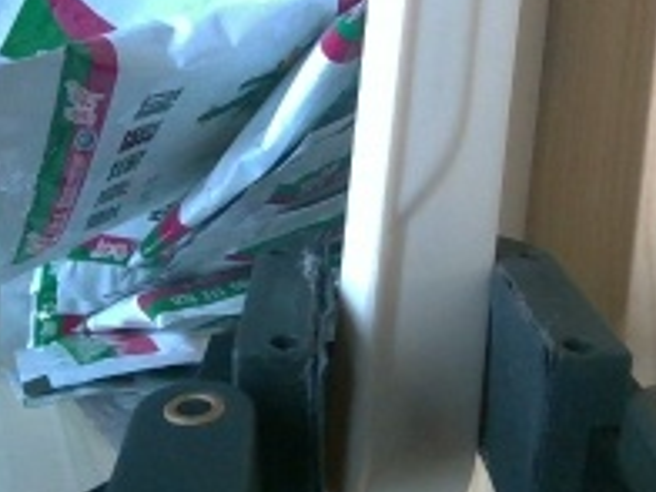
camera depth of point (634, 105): 122 millimetres
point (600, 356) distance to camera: 72 millimetres
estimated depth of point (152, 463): 64 millimetres
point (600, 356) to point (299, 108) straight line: 57 millimetres
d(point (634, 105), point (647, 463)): 76 millimetres
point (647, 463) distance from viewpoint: 64 millimetres
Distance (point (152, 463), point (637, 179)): 92 millimetres
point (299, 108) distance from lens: 109 millimetres
